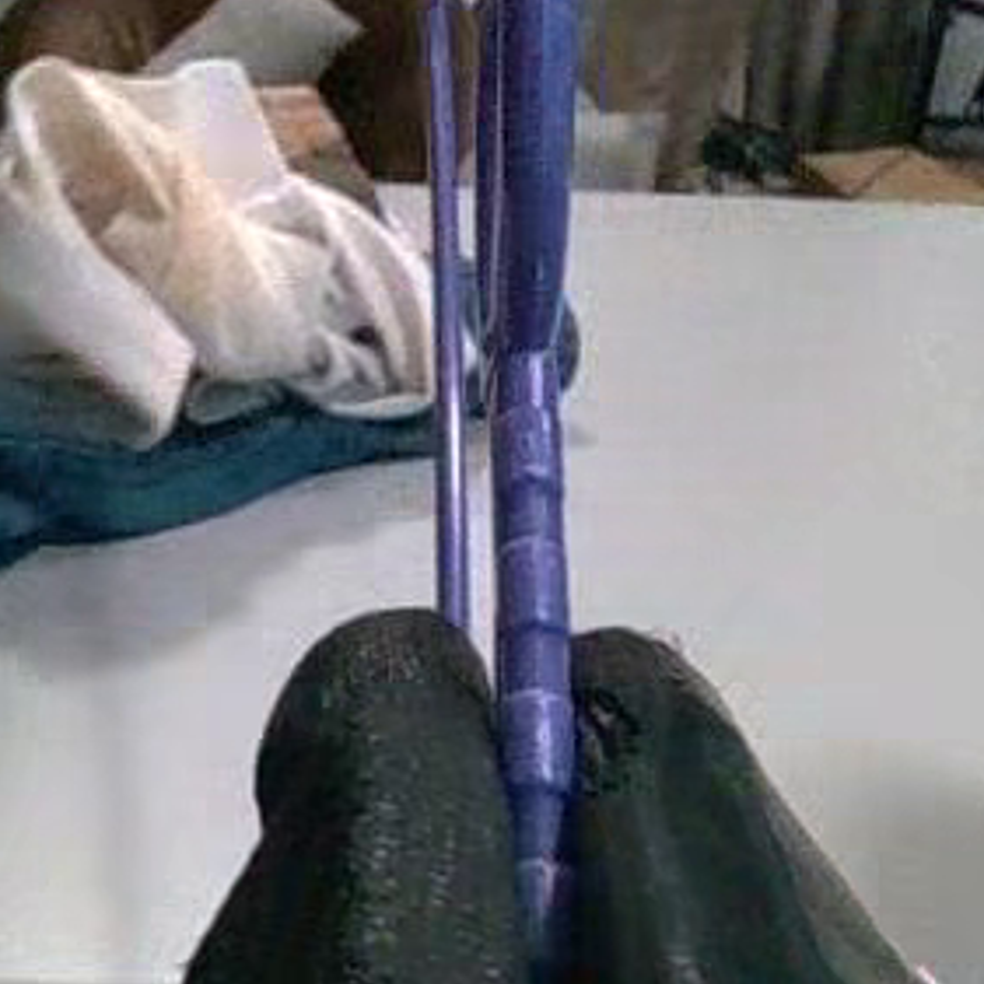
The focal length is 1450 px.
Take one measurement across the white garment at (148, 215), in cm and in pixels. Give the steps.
Real size ≈ 10.5 cm
Endpoints: (148, 78), (148, 442)
Apparent size = 442 - 78 = 364 px
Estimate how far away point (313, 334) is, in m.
0.422
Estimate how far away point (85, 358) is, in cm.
37.4
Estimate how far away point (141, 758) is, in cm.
33.7
